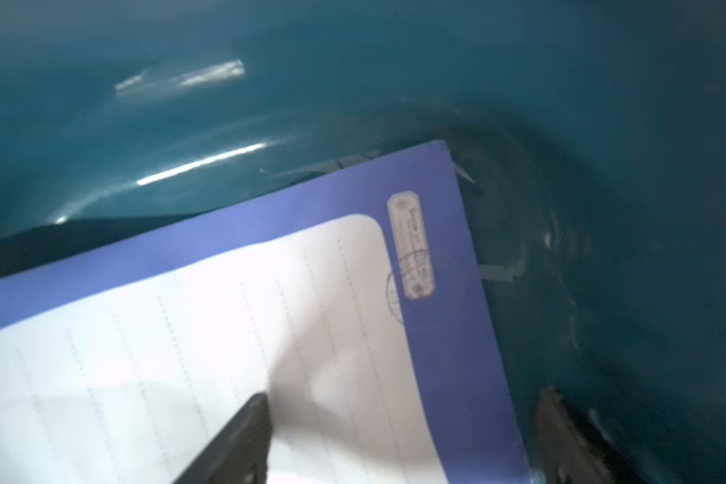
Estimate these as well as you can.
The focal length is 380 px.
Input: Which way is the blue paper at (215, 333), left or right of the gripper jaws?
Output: left
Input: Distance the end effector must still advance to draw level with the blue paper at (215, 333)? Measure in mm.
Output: Close to 5 mm.
